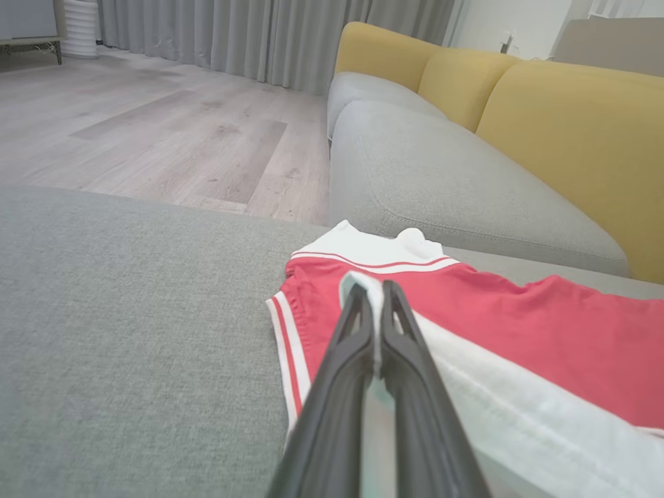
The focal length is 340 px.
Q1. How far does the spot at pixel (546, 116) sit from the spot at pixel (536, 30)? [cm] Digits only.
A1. 104.0

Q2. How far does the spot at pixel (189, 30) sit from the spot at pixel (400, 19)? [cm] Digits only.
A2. 190.1

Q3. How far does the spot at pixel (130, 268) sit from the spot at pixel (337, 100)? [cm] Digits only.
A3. 164.2

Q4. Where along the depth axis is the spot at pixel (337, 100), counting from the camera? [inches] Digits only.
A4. 67.1

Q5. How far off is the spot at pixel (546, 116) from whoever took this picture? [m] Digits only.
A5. 1.009

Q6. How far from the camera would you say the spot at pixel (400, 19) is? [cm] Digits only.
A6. 312.2

